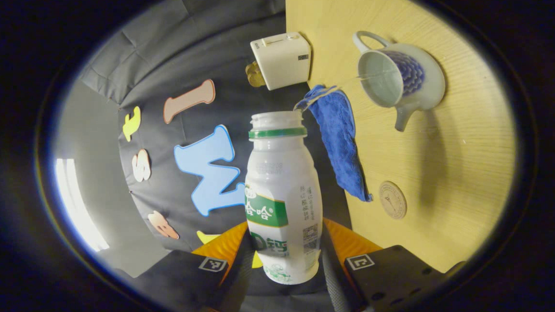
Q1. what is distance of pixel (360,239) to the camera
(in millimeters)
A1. 82

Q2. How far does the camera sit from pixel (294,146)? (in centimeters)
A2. 9.0

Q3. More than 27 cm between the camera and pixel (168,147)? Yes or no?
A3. yes

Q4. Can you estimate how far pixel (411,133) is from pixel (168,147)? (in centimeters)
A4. 89.3

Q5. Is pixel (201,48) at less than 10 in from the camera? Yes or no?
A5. no

